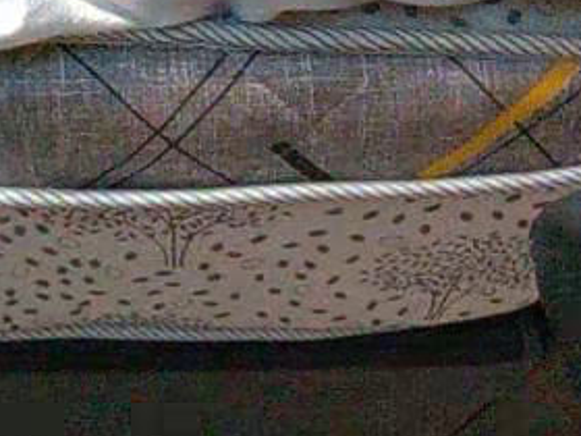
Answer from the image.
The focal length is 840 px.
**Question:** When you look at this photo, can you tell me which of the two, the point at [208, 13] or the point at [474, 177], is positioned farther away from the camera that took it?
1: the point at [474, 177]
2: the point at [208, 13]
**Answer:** 1

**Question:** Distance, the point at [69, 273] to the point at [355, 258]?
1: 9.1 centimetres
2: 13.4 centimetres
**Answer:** 2

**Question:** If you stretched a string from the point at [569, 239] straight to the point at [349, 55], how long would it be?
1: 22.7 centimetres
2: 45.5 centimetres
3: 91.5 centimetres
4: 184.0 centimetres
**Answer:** 1

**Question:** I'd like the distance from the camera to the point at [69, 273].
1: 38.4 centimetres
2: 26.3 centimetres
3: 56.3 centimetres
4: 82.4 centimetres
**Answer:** 1

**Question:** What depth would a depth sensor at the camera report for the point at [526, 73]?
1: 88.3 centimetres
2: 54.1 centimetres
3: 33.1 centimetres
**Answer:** 3

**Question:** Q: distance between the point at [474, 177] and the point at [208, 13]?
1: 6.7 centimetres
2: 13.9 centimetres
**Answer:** 2

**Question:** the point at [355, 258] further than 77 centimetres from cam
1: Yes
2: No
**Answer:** 2

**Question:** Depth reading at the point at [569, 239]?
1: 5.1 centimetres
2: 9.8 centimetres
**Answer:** 2

